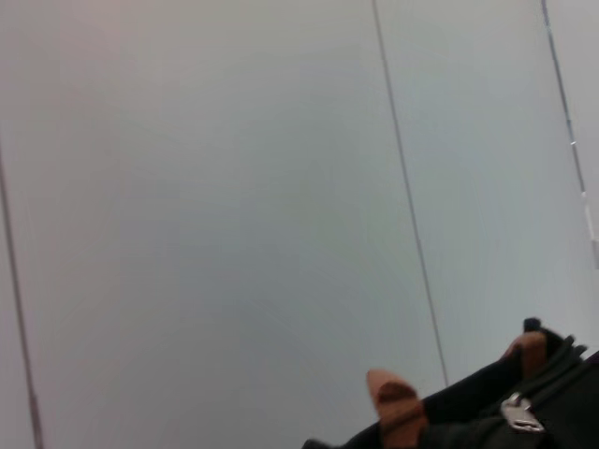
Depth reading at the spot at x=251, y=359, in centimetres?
Approximately 46.7 cm.
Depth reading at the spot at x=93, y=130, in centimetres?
Approximately 42.2 cm.
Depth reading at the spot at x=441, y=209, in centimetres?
Approximately 65.3 cm.
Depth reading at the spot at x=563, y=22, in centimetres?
Approximately 86.3 cm.
